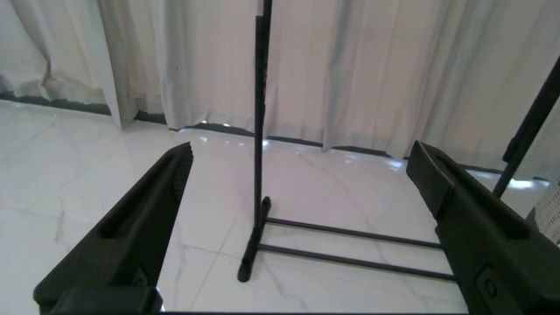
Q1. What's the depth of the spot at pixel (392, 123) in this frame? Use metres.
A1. 1.586m

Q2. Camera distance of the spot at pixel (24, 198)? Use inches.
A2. 44.9in

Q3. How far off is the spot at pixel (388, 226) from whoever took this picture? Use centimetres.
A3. 115.5cm

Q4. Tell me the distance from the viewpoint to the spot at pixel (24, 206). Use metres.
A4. 1.101m

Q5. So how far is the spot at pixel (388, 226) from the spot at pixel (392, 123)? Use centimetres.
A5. 66.7cm

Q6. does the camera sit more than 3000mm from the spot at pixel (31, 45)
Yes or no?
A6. No

